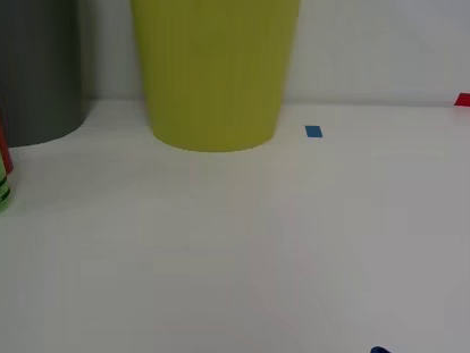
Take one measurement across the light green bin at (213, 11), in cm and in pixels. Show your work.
Actual size ≈ 16.9 cm
Opposite edges: (135, 27), (294, 27)
Size in pixels = 294 − 135 = 159 px
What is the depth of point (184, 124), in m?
0.497
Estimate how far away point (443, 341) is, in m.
0.284
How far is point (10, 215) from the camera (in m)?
0.399
